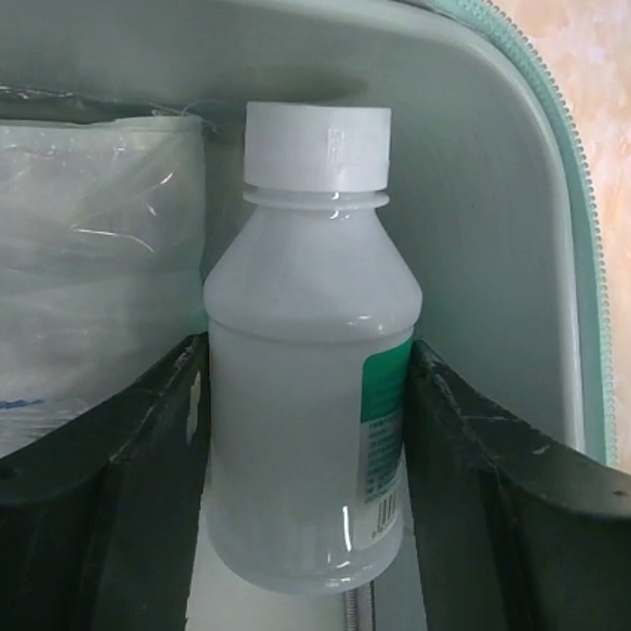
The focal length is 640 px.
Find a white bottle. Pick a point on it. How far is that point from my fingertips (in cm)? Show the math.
Where the fingertips would meet: pixel (303, 358), depth ≈ 14.9 cm
White bottle: pixel (312, 288), depth ≈ 11.5 cm
Forward = object depth - fingertip depth = 11.5 - 14.9 = -3.4 cm
Right of the fingertips ≈ 0.2 cm
Down from the fingertips ≈ -1.7 cm
Distance = √(forward² + right² + down²) = √((-3.4)² + 0.2² + (-1.7)²) = 3.8 cm
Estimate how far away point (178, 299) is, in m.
0.15
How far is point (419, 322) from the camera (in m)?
0.16
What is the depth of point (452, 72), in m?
0.12
